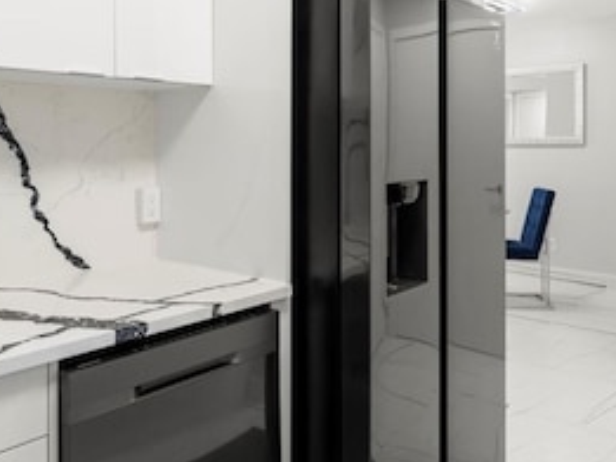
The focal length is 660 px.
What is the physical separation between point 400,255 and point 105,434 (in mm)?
1001

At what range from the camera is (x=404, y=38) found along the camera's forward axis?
1795mm

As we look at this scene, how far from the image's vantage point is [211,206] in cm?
208

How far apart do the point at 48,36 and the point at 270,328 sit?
3.11ft

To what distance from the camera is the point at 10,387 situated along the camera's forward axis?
131cm

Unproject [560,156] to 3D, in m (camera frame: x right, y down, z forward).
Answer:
(2.50, -0.76, 6.52)

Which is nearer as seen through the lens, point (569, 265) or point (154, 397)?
point (154, 397)

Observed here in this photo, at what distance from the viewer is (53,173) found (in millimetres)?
2006

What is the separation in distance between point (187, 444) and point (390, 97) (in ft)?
3.29

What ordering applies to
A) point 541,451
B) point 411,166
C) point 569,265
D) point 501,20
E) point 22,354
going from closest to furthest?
point 22,354
point 411,166
point 501,20
point 541,451
point 569,265

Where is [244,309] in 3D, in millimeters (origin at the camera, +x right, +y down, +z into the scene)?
(-164, 193, 1734)

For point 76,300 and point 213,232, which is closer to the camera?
point 76,300

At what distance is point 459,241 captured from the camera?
217 cm

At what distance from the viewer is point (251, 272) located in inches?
78.0

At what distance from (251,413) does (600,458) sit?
1.80m

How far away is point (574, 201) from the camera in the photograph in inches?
255

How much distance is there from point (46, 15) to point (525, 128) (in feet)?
19.6

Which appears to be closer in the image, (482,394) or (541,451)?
(482,394)

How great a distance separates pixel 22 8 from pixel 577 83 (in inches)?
228

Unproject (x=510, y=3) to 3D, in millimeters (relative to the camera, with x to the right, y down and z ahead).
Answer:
(1738, -1964, 5484)

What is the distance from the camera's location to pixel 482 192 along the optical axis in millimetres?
2279

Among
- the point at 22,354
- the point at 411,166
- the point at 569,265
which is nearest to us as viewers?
the point at 22,354

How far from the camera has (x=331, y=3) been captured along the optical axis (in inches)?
68.5
